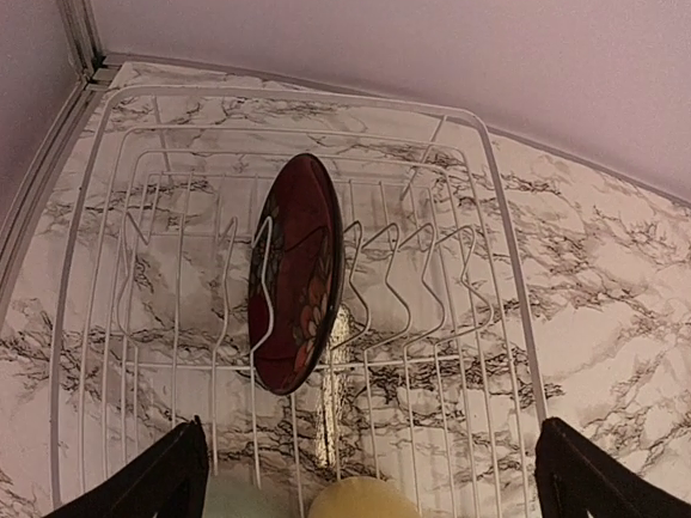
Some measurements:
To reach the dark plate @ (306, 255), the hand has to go left.
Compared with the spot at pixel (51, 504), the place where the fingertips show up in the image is higher.
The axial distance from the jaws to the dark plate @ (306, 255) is 5.5in.
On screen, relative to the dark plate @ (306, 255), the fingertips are lower.
